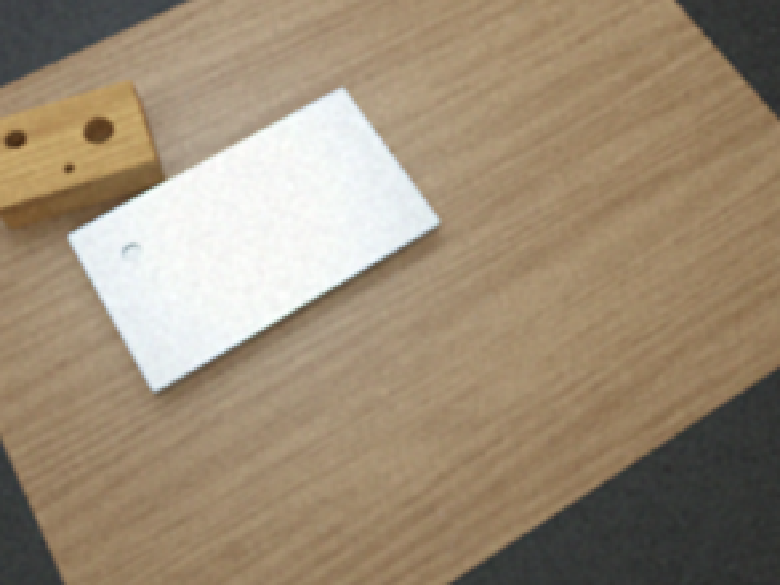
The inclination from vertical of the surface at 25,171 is 90°.
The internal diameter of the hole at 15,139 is 0.8 cm.
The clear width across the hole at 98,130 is 1.2 cm.
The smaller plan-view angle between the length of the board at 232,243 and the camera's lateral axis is 33°.
